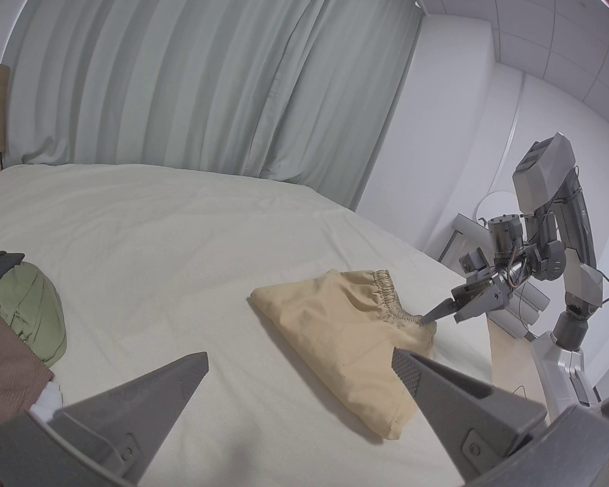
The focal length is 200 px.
Input: Camera-to-point at (347, 423) range (feet)?
Output: 0.6
Input: Could you estimate how far the point at (350, 143) is from the camera (feet)?
Output: 5.6
Input: distance from camera to the point at (221, 132) (feet)?
Output: 3.4
Input: Can you measure the point at (347, 423) to the point at (140, 185) (feet)?
Output: 2.7
Input: Do you think the point at (350, 197) or the point at (140, 185) is closer to the camera?
Output: point at (140, 185)
Input: Looking at this photo, what's the depth of the point at (427, 218) (feet)?
Output: 6.5
Input: Checking: how far is the point at (369, 211) from my camera right now (feet)?
Output: 7.3
Input: How far apart, point to point, are the point at (221, 132) and the point at (427, 218) (feet)?
Output: 6.8
